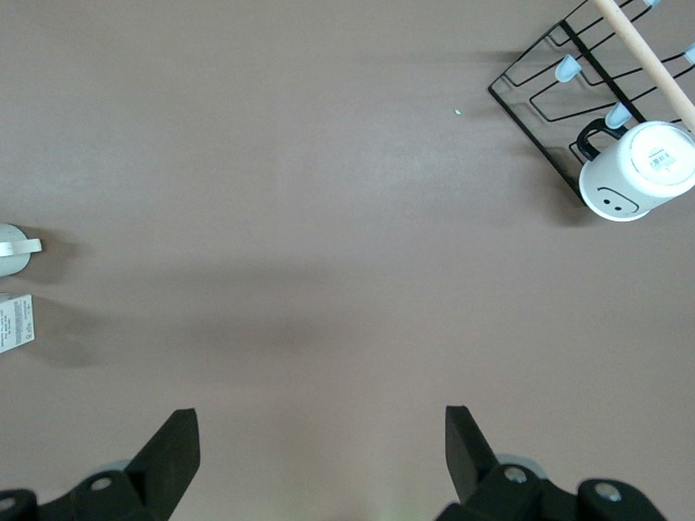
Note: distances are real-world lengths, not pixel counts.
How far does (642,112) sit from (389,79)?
0.35m

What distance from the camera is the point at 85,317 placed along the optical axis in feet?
2.07

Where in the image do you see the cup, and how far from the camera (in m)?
[13, 250], 0.552 m

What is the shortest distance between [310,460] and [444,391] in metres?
0.24

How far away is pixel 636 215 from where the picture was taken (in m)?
0.49

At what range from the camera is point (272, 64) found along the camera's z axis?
0.58 metres

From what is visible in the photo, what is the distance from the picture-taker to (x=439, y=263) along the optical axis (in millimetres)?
615

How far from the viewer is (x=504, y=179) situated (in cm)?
59.8

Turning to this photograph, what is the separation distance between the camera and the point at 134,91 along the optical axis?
584 mm

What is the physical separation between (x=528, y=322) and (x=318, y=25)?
52.0 cm

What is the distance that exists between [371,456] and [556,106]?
58.5 cm

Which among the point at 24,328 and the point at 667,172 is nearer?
the point at 667,172

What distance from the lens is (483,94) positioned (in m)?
0.58

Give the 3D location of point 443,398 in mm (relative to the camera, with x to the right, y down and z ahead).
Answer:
(143, 210, 644)

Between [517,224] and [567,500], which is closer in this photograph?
[567,500]

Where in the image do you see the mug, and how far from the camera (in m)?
[635, 170], 0.435 m

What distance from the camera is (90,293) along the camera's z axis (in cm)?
62.5

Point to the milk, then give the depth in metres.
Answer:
(15,323), 0.590 metres

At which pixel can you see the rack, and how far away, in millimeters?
(543, 92), 578 millimeters

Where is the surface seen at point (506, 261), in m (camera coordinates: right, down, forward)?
(0.229, -0.002, 0.614)

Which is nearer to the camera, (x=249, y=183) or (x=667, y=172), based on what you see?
(x=667, y=172)
